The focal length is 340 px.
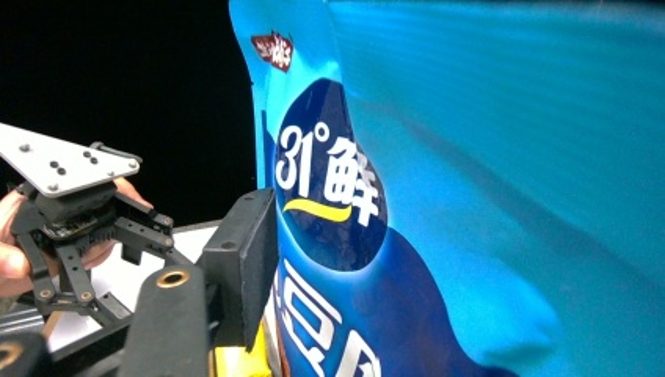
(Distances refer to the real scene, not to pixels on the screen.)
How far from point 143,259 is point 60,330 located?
0.095 metres

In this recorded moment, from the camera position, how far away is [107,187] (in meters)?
0.255

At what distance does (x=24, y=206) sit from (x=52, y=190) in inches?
2.35

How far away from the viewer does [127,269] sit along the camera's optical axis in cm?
37.5

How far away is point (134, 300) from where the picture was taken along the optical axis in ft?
1.107

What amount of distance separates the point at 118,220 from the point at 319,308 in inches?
9.45

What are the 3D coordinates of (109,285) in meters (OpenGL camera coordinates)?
(-0.235, -0.101, -0.357)

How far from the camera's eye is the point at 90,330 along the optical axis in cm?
30.9

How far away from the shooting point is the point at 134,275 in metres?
0.365

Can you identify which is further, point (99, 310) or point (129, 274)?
point (129, 274)

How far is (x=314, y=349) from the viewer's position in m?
0.135

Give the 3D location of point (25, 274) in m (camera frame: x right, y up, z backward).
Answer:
(-0.205, -0.057, -0.227)

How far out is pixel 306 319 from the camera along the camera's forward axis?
5.36 inches

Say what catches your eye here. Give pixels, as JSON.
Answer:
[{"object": "pouch", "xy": [485, 195]}]

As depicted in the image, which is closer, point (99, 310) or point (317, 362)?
point (317, 362)

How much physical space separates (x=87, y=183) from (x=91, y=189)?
1.7 centimetres

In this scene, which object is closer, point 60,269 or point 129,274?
point 60,269

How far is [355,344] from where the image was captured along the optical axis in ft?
0.321
